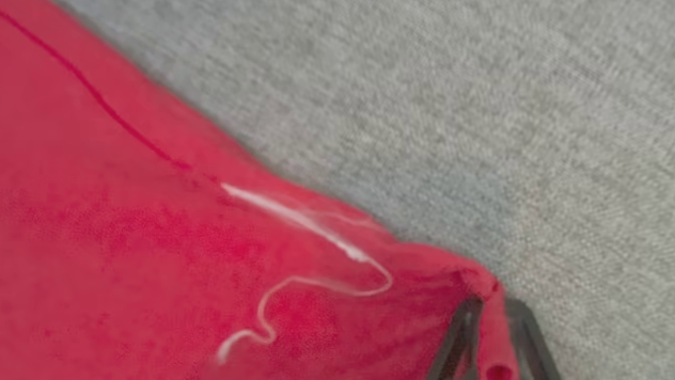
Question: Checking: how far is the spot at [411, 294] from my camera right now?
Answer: 93 millimetres

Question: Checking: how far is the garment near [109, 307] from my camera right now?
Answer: 105 millimetres

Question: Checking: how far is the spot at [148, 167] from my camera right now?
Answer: 105 millimetres

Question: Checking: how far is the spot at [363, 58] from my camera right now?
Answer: 102 millimetres

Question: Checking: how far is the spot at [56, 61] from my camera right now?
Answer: 111 millimetres

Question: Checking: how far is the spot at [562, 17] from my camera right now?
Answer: 95 millimetres

